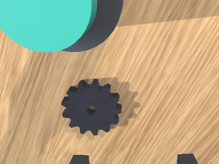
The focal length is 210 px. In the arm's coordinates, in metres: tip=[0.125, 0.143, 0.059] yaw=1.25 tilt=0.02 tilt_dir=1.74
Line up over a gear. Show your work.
Gear: pixel (95, 99)
Where the gripper would land: (130, 104)
Offset right in the picture: about -0.031 m
Offset up in the picture: about 0.011 m
Picture right, in the arm's axes = (cos(yaw), sin(yaw)) = (cos(1.25), sin(1.25)) = (0.315, 0.949)
Picture up, in the arm's axes = (-sin(yaw), cos(yaw)) = (-0.949, 0.315)
Move = offset right * picture right + offset up * picture up = -0.031 * (0.315, 0.949) + 0.011 * (-0.949, 0.315) = (-0.020, -0.026) m
New position = tip + move = (0.125, 0.143) + (-0.020, -0.026) = (0.105, 0.117) m
Distance to move = sqrt((-0.020)^2 + (-0.026)^2) = 0.033 m
Lined up to begin with (within 0.02 m)? 0.033 >= 0.02, so no
